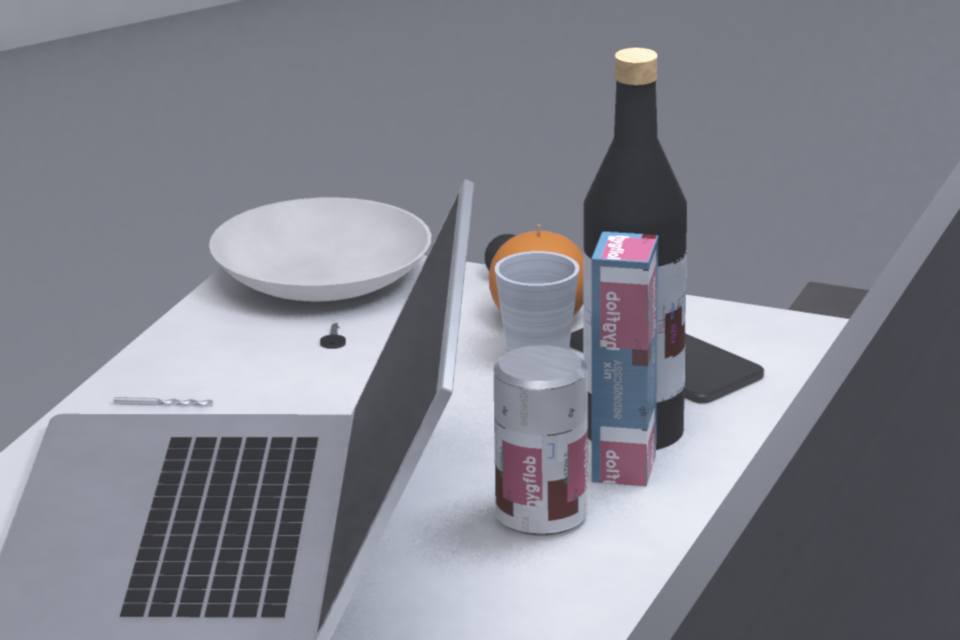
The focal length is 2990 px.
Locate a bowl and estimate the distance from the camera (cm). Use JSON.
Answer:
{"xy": [320, 247], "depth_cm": 258.1}

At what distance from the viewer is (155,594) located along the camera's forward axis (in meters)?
2.03

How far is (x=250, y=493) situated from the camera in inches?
85.01

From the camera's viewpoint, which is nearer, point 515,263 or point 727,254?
point 515,263

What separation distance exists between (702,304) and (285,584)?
0.57 metres

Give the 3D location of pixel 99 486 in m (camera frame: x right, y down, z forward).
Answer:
(-0.277, 0.121, 2.175)

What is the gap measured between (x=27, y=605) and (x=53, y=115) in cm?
305.4

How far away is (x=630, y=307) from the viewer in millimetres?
2128

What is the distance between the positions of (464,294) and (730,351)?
24.4 cm

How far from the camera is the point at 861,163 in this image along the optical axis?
15.574 feet

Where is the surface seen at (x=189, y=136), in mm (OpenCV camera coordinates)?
(-476, -301, 4902)

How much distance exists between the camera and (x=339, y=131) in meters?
4.91

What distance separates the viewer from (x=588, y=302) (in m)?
2.21

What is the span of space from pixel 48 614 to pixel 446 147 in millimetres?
2879

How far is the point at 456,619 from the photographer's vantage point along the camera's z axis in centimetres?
201.8

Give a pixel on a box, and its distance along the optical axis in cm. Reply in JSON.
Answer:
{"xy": [624, 357], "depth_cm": 214.5}

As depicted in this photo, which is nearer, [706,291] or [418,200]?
[706,291]

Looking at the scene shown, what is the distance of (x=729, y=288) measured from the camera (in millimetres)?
4318

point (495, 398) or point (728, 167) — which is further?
point (728, 167)
